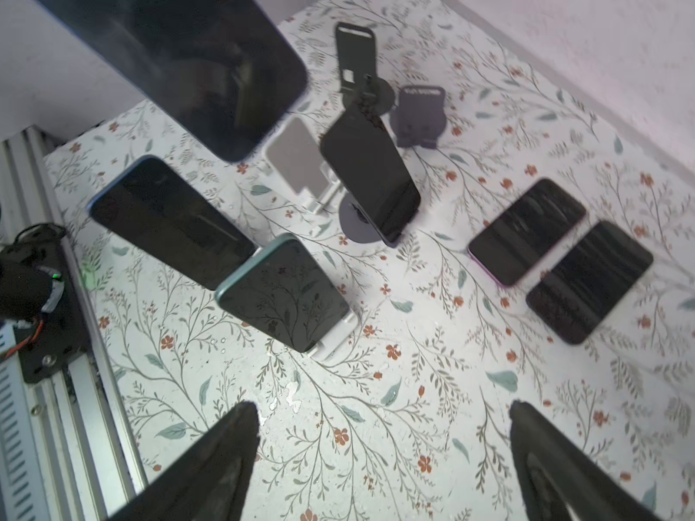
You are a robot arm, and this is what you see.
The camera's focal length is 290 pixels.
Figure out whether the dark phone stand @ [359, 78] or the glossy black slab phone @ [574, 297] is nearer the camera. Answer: The glossy black slab phone
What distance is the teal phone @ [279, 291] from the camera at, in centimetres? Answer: About 23.5 cm
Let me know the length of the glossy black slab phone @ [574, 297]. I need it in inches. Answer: About 5.8 in
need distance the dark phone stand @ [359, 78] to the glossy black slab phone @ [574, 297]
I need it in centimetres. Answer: About 38.1 cm
